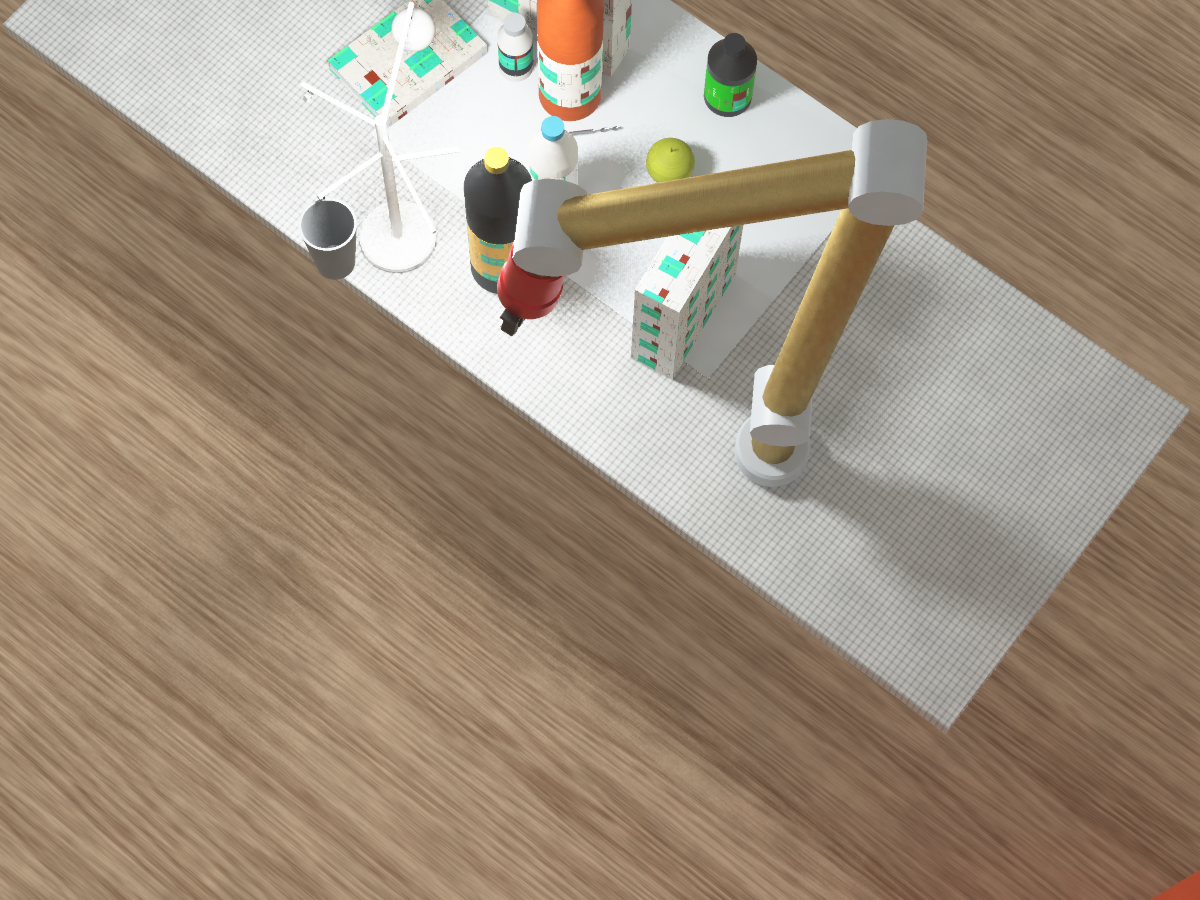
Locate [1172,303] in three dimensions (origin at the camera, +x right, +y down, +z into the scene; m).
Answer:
(0.951, -0.243, 3.975)

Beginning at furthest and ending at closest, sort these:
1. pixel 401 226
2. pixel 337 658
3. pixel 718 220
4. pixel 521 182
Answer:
pixel 337 658 → pixel 401 226 → pixel 521 182 → pixel 718 220

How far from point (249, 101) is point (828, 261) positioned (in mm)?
1097

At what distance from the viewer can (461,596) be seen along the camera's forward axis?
378.0cm

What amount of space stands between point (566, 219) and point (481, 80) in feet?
2.813

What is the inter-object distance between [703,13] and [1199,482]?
1.169 meters

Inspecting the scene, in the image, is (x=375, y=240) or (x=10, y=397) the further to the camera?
(x=10, y=397)

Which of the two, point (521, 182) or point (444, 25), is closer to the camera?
point (521, 182)

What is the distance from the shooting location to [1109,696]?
3.736 m

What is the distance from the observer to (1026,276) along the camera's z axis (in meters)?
3.989

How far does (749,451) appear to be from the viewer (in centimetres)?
311.9

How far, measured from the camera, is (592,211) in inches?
99.56

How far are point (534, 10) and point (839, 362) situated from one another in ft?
2.119

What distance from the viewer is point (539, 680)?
146.98 inches

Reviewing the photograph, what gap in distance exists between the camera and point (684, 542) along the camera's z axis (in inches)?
150.26

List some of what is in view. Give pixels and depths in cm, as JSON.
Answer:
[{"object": "box", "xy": [681, 295], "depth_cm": 299.2}, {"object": "book", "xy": [416, 69], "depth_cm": 332.3}]

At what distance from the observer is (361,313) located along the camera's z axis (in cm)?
395.0

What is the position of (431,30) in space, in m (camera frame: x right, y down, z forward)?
(-0.215, -0.536, 3.058)
